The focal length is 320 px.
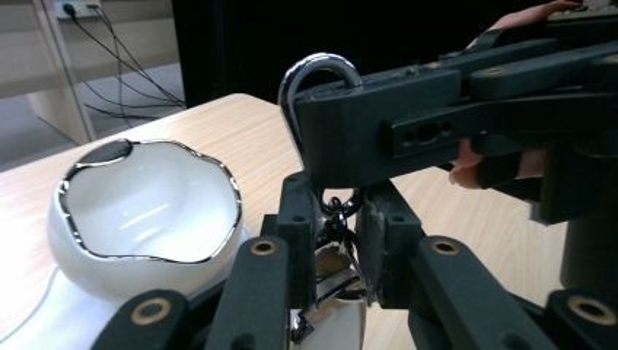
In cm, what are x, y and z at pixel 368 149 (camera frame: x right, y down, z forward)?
(1.3, -0.6, 7.2)

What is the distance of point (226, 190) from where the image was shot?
0.280 m

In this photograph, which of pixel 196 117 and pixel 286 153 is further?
pixel 196 117

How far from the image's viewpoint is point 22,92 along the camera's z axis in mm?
1287

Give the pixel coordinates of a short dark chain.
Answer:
(338, 212)

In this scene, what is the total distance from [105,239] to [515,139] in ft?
0.873

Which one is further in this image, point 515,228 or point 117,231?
point 515,228

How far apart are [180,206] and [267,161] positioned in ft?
0.606

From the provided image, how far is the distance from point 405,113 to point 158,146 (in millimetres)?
248

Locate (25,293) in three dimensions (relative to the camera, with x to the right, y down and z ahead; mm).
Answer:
(-232, 97, 257)

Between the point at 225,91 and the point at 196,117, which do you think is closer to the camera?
the point at 196,117

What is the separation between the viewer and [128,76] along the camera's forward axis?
83.19 inches

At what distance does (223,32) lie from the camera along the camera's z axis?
4.238ft

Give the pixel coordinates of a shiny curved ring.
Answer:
(321, 64)

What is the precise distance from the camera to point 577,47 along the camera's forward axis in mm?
91

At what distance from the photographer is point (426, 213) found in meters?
0.387

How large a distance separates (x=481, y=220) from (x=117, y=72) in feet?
5.810

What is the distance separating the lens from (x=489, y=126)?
70 millimetres

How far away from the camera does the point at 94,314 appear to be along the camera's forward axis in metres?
0.236
